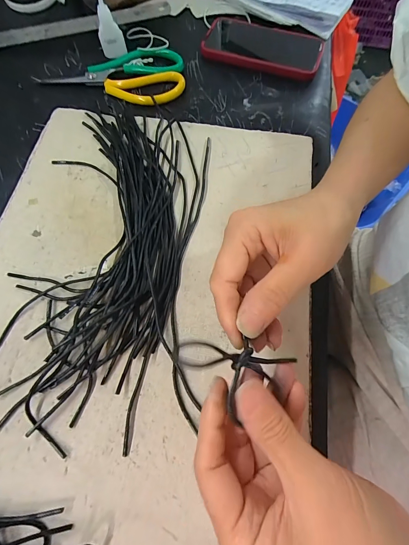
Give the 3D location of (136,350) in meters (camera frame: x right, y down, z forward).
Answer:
(-0.053, 0.060, 0.235)

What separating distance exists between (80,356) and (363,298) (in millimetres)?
307

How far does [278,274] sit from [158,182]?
0.181 metres

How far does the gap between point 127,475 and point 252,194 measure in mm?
256

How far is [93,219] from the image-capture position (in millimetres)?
283

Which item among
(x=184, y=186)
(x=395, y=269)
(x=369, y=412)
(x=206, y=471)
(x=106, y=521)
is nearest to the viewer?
(x=206, y=471)

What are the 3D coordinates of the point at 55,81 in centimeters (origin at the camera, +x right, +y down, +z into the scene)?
(-19.8, -25.6, 38.5)

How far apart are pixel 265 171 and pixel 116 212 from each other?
159 millimetres

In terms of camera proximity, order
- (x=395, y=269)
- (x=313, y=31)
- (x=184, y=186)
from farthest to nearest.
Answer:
(x=313, y=31)
(x=184, y=186)
(x=395, y=269)

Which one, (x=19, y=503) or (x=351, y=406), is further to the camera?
(x=351, y=406)

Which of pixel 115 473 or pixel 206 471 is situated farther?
pixel 115 473

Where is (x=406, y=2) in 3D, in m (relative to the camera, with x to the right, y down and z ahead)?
(0.171, -0.228, 0.225)

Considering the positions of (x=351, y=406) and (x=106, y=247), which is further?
(x=351, y=406)

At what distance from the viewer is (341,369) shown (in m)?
0.372

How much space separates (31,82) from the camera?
0.384m

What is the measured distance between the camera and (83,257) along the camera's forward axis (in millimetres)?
270

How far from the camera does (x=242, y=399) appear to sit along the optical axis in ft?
0.481

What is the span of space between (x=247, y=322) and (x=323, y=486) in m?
0.080

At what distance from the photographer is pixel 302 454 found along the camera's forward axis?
0.137 meters

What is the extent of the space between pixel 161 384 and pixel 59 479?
8.8 centimetres

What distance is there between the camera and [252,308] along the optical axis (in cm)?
16.5

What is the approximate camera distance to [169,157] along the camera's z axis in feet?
1.011

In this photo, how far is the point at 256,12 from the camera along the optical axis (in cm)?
43.3
